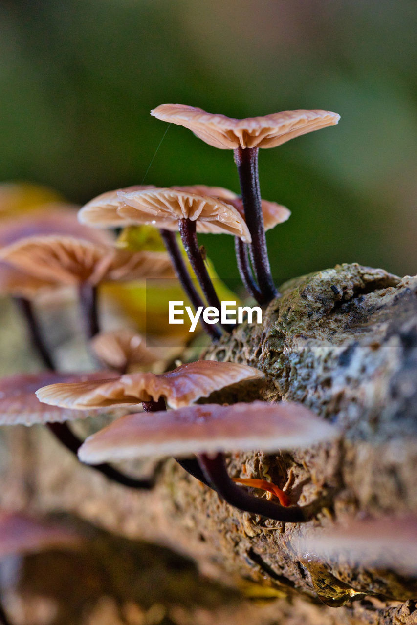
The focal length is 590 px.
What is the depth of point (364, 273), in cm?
9.1
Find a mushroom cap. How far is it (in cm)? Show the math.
Location: (208, 431)
Edges: (84, 442), (334, 426)
Apparent span = sqrt((334 - 84)**2 + (442 - 426)**2) = 251 px
Actual span ~ 2.7 cm
Distance = focal length * actual span / apparent span = 590 * 2.7 / 251 = 6.3 cm
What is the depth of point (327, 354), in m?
0.078
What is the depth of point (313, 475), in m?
0.076
